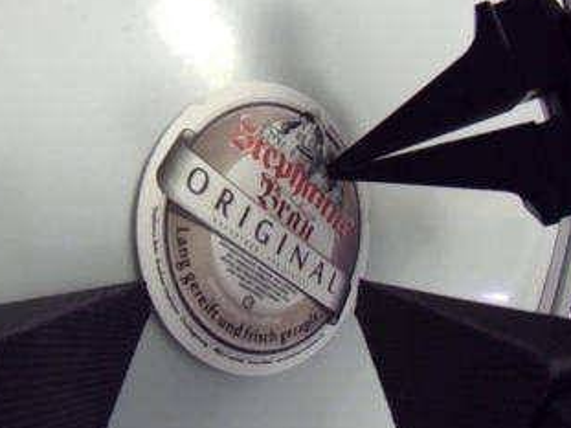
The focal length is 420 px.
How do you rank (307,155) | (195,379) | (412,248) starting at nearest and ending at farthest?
(195,379) → (307,155) → (412,248)

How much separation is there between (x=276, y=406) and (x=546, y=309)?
1.104ft

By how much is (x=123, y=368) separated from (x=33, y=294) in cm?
3.0

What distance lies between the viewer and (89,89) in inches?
3.99

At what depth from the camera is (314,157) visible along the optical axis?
0.15 m

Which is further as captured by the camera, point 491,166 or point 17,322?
point 491,166

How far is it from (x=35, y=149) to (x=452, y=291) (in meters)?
0.22

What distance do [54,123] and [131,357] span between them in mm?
66

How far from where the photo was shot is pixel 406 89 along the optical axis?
19.7 centimetres

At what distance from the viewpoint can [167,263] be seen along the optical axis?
116 millimetres

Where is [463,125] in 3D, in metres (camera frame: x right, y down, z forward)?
(0.058, -0.027, 0.125)

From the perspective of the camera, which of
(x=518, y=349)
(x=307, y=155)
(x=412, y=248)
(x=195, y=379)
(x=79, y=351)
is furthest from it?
(x=412, y=248)

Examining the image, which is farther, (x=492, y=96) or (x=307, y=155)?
(x=307, y=155)

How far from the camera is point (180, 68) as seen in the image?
0.391 feet

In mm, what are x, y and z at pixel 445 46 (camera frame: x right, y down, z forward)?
(101, -100, 229)

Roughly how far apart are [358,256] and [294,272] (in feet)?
0.11

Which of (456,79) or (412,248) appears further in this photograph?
(412,248)

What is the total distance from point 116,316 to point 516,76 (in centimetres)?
12.7

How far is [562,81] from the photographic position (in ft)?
0.33

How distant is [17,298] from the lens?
0.09m

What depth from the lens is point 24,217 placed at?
9.1 cm

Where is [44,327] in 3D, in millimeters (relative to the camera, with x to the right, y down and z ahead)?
(-41, 21, 62)

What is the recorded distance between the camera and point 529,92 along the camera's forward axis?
10.8cm
